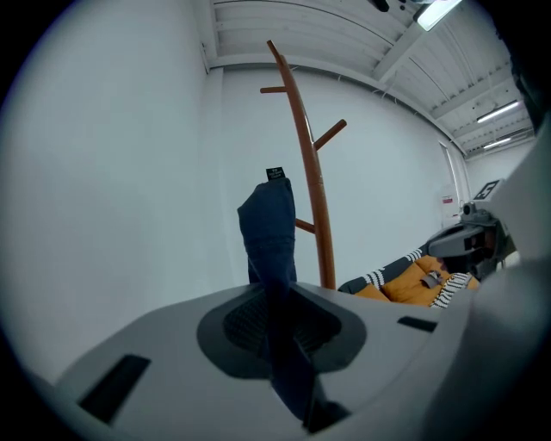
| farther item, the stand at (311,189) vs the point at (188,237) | point at (188,237) |
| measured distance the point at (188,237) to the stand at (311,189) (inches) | 18.5 |
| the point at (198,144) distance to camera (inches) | 22.8 |
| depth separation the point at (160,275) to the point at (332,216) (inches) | 21.6 |
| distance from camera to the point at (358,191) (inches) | 33.4 |
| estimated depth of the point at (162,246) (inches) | 11.8 |
